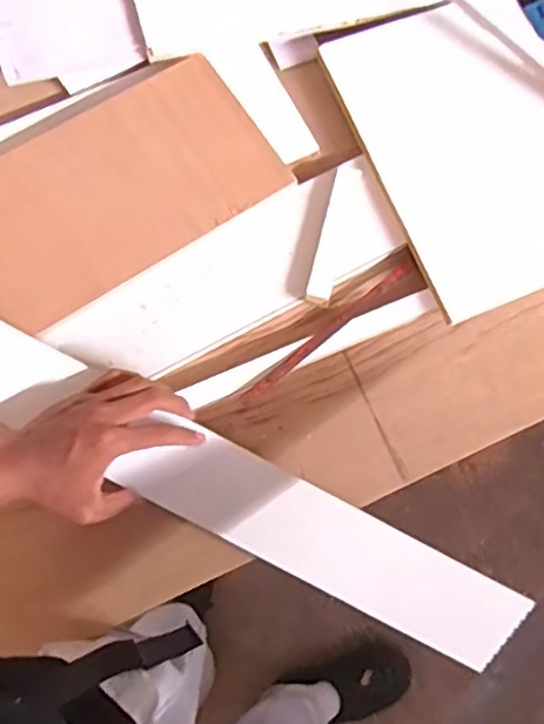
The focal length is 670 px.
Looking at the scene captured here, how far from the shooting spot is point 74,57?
0.70 m

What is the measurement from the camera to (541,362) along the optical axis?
680 mm

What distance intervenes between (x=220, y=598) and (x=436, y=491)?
0.49 meters

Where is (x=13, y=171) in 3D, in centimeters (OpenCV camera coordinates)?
(-25.6, -19.1, 68.0)

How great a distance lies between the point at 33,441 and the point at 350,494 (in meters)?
0.30

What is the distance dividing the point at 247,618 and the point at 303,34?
1084mm

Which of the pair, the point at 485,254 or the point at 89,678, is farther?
the point at 485,254

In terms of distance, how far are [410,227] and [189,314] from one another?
0.25 meters

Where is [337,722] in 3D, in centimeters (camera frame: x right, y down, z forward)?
(11.8, 62.7, 120.3)

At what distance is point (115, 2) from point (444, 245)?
43.3 cm

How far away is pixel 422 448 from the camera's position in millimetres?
674

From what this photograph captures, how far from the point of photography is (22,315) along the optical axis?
68.9cm

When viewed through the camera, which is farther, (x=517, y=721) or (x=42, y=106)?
(x=42, y=106)

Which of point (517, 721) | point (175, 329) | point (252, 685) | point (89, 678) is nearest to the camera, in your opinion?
point (517, 721)

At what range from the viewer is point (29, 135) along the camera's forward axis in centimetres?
70.7

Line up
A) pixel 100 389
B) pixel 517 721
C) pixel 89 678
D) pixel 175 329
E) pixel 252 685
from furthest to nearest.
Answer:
1. pixel 252 685
2. pixel 175 329
3. pixel 100 389
4. pixel 89 678
5. pixel 517 721

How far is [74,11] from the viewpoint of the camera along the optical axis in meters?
0.70

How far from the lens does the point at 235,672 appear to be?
4.334 ft

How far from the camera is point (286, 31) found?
28.80 inches

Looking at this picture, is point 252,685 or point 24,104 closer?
point 24,104

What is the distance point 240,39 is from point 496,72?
0.29 m

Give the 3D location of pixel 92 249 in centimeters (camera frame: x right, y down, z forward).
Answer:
(-18.4, -11.7, 70.0)

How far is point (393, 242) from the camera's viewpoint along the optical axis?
691 mm
